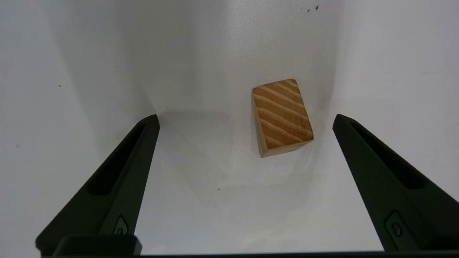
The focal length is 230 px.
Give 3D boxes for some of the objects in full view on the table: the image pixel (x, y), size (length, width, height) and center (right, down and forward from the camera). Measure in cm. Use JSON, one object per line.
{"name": "wooden block", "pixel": [283, 125], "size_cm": [3.5, 2.7, 2.6], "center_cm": [2.7, -0.6, 12.6]}

